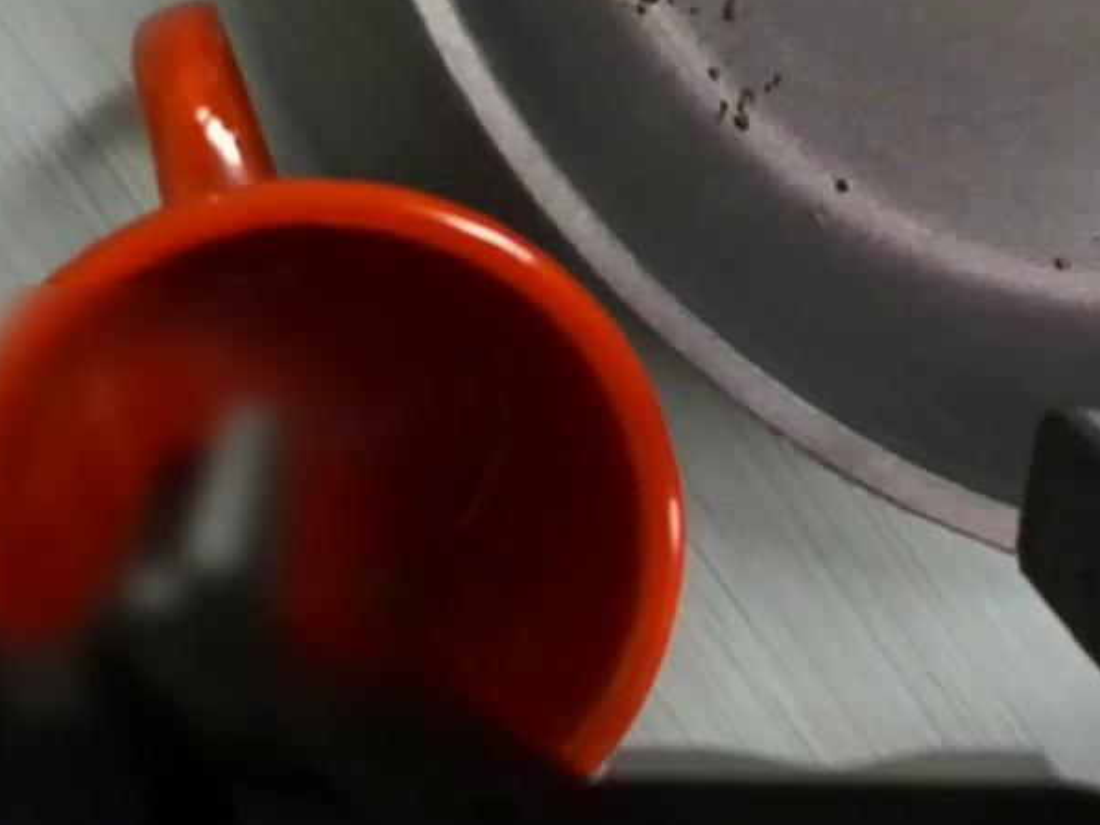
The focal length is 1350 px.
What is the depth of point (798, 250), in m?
0.230
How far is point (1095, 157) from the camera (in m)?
0.238
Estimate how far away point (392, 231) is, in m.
0.152
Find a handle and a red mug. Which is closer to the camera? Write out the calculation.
Handle: pixel (211, 152), depth ≈ 16.2 cm
Red mug: pixel (316, 296), depth ≈ 20.0 cm
Comparison: 16.2 < 20.0
Closer to the camera: handle
